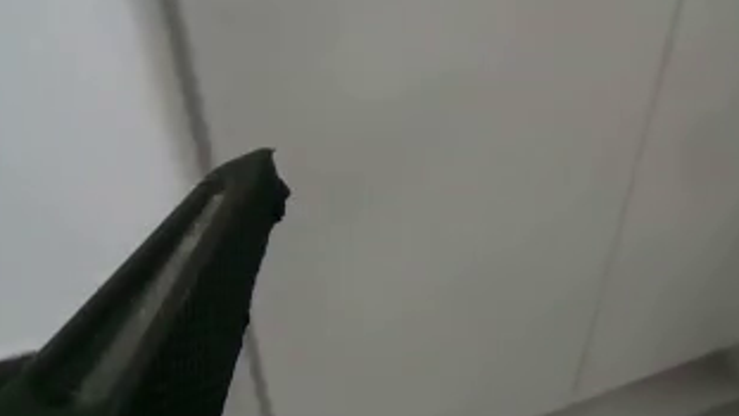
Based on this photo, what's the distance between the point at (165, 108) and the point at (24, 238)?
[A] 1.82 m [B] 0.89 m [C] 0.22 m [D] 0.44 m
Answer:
D
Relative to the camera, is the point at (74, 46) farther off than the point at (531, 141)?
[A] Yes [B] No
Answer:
A
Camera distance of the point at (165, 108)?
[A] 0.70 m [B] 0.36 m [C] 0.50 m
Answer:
B
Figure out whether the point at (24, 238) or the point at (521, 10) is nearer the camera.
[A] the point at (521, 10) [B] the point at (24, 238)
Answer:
A
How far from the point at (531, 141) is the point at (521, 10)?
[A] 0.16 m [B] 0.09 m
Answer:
B
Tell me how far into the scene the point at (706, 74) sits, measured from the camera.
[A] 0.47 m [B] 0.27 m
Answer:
A
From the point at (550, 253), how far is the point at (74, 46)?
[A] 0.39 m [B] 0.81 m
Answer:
A
